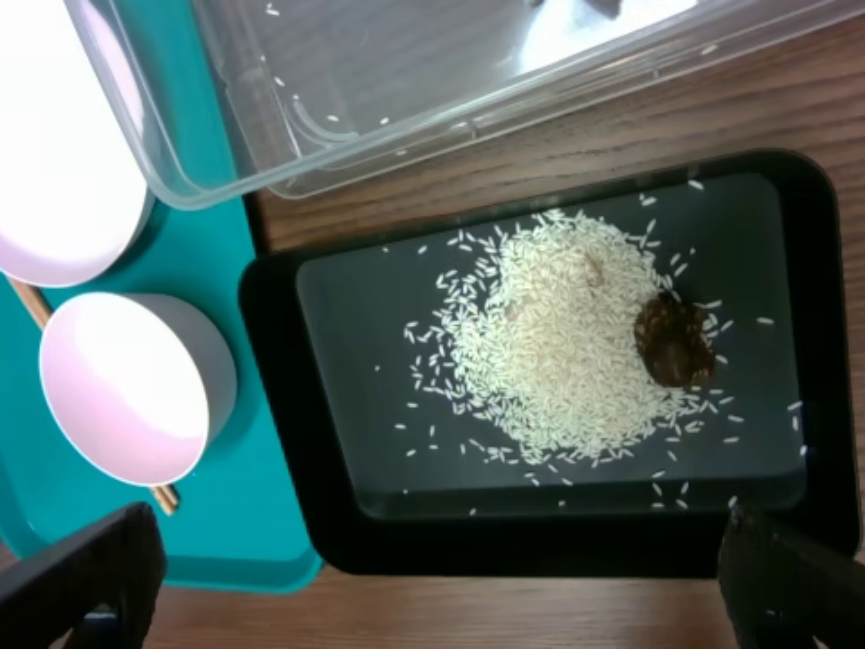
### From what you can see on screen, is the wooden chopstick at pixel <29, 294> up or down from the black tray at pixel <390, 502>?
Up.

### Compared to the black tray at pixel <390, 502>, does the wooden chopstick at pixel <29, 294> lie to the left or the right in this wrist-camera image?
Left.

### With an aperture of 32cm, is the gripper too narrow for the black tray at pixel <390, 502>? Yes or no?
No.

